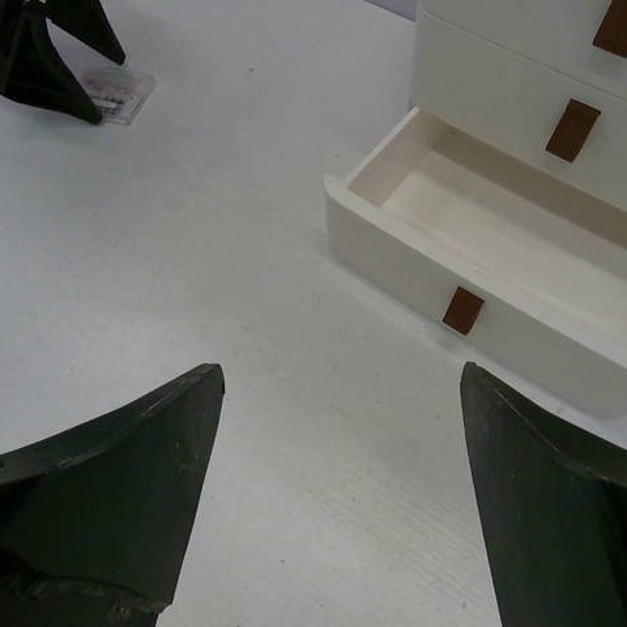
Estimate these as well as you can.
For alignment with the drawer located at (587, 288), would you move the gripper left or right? right
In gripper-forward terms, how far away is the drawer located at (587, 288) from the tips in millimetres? 198 millimeters
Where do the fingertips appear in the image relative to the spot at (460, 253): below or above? below
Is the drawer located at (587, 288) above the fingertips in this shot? yes
